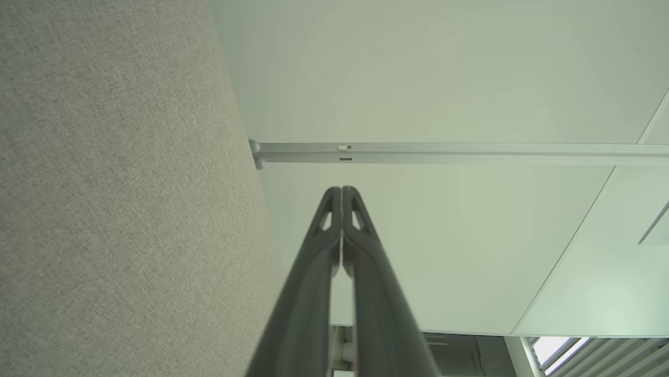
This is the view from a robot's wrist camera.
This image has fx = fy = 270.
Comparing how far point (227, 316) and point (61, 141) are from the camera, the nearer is point (61, 141).
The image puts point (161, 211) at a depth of 22.5 cm.
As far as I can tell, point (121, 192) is 18.7 cm from the camera.
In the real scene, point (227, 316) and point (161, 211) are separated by 17.7 cm, point to point.
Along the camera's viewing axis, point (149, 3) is 20.8 cm out.
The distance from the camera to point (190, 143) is 26.5 cm.
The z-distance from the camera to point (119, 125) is 18.3 cm.
